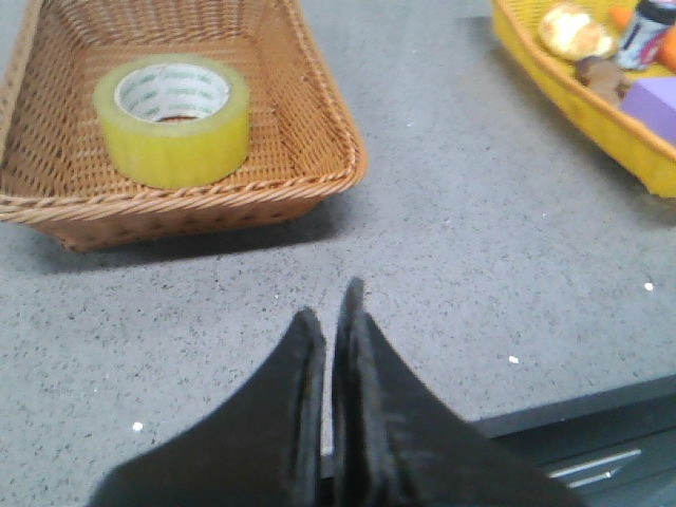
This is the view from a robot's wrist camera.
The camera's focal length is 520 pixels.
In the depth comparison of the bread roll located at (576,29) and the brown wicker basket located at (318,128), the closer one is the brown wicker basket.
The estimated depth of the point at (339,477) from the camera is 9 cm.
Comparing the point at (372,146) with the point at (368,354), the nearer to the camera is the point at (368,354).
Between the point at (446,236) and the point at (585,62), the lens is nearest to the point at (446,236).
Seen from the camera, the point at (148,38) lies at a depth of 55 cm.
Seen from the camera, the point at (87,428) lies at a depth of 28 cm.
